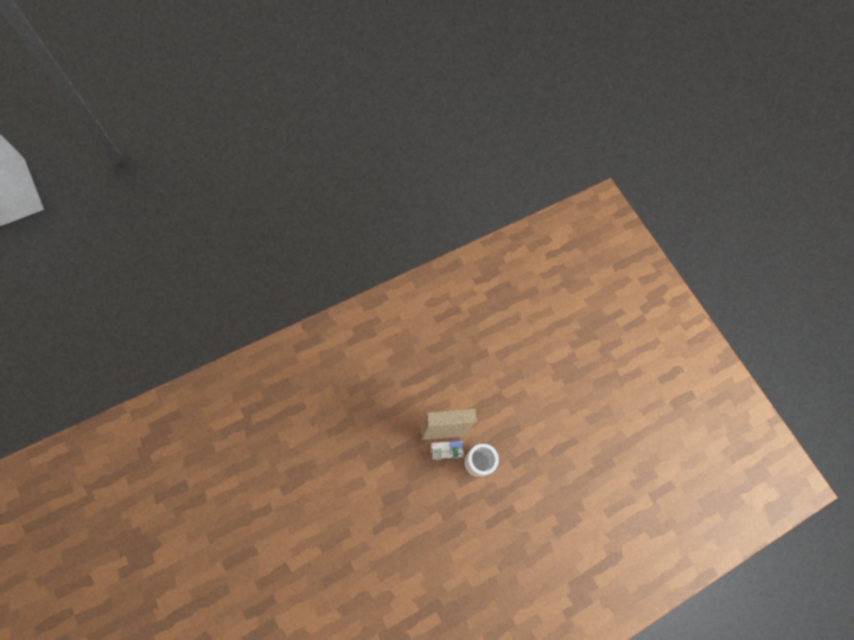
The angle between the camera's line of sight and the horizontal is 70°.
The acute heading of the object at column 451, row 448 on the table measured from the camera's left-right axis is 4°.
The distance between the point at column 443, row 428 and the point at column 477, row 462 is 14.6 cm.
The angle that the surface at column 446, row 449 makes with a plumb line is 90°.
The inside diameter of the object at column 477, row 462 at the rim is 4.2 cm.
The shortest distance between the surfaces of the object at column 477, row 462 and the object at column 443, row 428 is 2.8 cm.
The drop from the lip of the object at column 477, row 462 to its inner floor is 6.1 cm.
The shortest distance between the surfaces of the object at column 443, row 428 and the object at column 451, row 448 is 0.9 cm.
